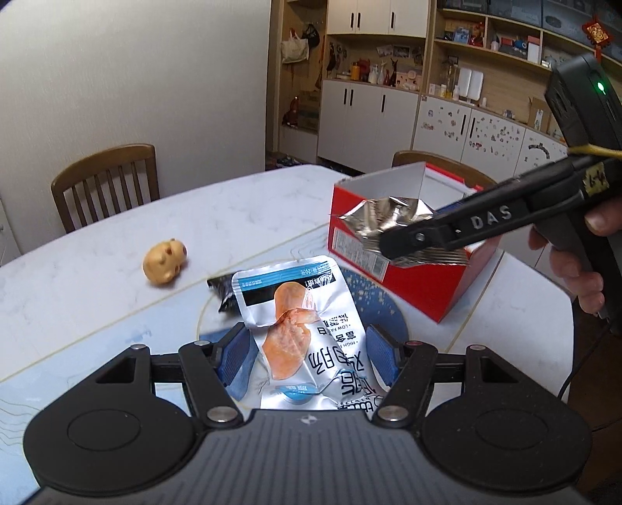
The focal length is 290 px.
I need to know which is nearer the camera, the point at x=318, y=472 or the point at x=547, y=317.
point at x=318, y=472
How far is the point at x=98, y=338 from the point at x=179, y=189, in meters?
1.092
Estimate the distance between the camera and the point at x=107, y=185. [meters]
0.938
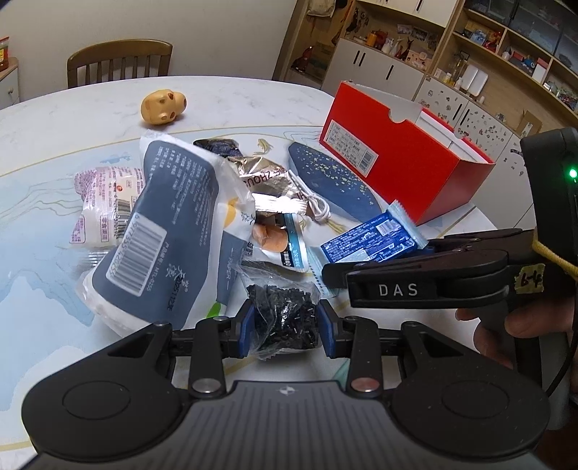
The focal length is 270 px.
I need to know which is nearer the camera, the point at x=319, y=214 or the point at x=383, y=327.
point at x=383, y=327
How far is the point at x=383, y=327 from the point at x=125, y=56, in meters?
1.209
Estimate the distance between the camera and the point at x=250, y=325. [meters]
0.122
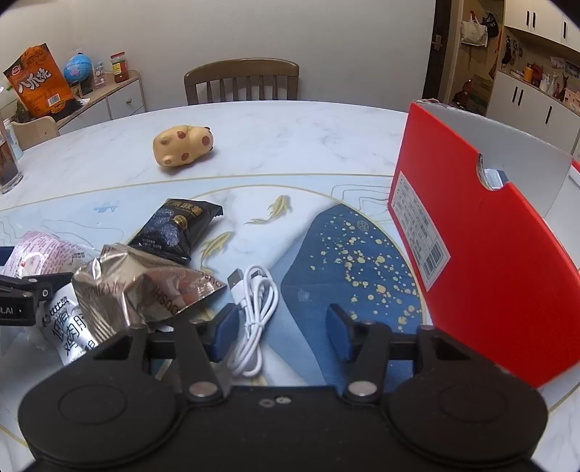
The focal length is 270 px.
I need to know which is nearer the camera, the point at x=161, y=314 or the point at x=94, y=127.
point at x=161, y=314
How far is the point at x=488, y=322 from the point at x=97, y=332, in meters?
0.208
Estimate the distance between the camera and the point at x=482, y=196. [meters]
0.113
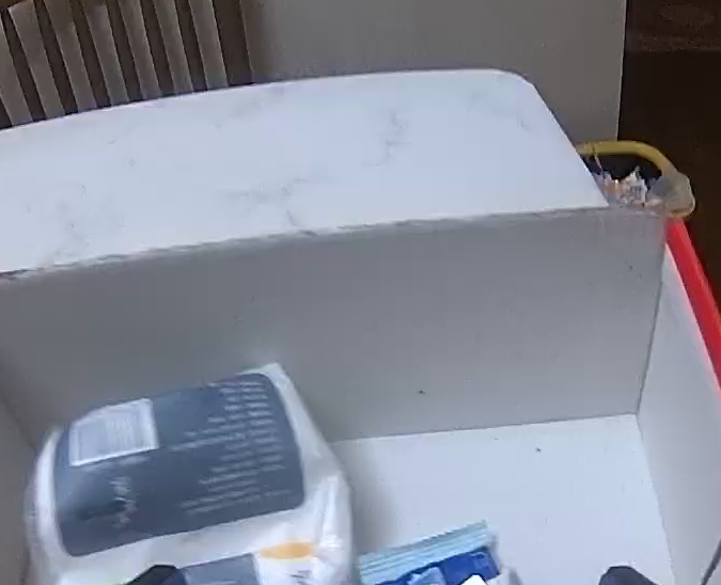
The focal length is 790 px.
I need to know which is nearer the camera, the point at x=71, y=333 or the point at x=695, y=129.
point at x=71, y=333
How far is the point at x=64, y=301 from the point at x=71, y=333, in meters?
0.016
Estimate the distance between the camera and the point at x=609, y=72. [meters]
1.302
